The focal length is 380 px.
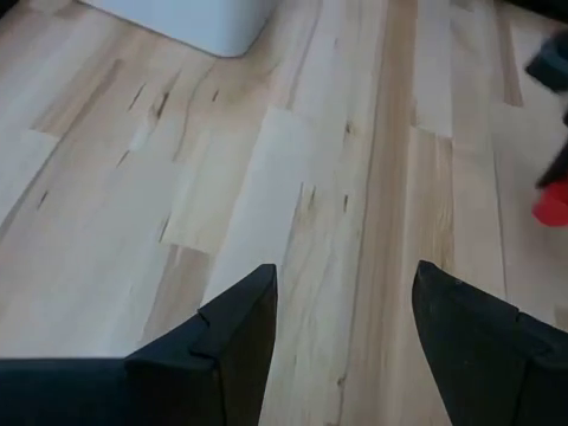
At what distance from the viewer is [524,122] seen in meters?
0.39

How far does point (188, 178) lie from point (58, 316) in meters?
0.12

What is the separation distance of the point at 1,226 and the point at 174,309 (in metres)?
0.12

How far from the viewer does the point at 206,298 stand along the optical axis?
24.5 cm

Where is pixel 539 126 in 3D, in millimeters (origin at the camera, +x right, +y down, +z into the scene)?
(275, -94, 395)

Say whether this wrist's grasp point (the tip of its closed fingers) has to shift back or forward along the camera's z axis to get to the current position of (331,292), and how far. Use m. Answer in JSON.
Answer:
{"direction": "forward", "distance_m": 0.153}

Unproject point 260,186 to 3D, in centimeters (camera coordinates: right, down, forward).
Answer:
(-1.7, -2.0, 29.4)

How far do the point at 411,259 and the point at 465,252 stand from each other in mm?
51

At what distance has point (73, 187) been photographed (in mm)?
266

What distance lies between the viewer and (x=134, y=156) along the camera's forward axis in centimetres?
28.6

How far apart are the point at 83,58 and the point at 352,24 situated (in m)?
0.27

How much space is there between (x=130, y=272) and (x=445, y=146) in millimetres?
288

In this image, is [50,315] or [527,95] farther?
[527,95]

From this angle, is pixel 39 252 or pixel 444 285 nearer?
pixel 444 285

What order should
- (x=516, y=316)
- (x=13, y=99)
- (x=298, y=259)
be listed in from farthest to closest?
1. (x=13, y=99)
2. (x=298, y=259)
3. (x=516, y=316)

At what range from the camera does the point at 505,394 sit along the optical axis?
6.2cm

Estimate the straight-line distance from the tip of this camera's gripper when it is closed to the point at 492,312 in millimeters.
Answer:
44

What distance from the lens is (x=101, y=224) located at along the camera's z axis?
10.11 inches

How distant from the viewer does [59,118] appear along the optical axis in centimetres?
29.1

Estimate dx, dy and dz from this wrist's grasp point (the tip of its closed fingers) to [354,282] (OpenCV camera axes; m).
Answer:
(0.033, 0.029, 0.160)

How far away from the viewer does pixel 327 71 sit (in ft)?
1.22

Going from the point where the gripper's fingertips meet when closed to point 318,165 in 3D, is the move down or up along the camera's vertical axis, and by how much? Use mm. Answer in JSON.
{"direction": "up", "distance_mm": 59}

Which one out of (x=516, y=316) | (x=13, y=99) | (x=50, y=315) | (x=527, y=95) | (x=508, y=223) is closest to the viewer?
(x=516, y=316)

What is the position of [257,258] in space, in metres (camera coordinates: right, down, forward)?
(-0.018, 0.031, 0.264)

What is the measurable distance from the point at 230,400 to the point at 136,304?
7.52 inches

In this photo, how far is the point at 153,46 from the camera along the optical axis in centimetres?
34.4

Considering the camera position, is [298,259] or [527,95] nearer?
[298,259]
